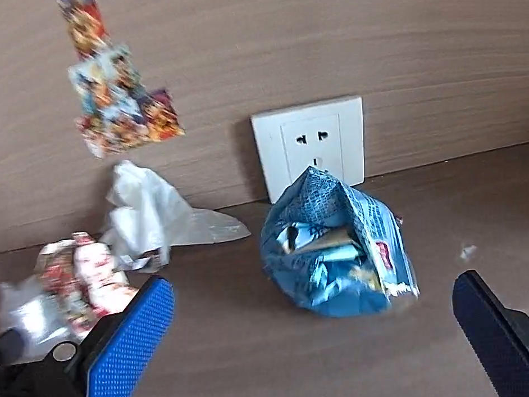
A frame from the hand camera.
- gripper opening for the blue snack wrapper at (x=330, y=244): 89 mm
